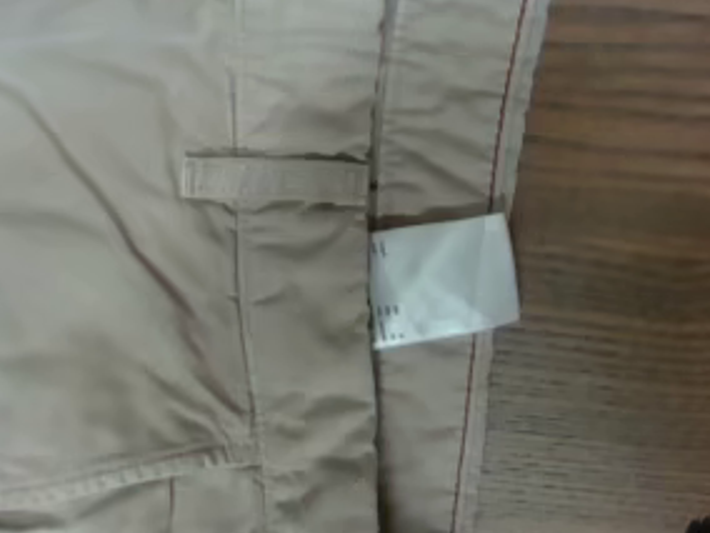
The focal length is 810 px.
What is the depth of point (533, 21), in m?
0.220
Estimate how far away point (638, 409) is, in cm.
24.7
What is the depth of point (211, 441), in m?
0.267
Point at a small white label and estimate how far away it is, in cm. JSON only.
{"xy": [441, 263], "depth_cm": 24.3}
